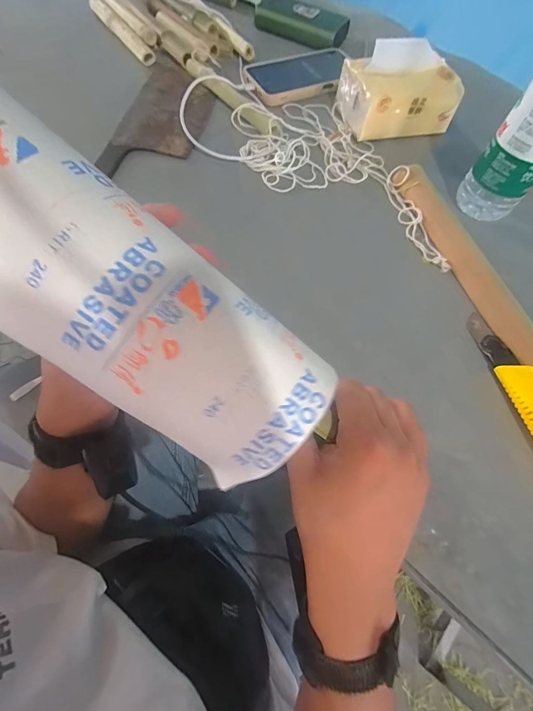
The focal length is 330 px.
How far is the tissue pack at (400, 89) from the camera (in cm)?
40.4
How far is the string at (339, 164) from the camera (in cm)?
39.9
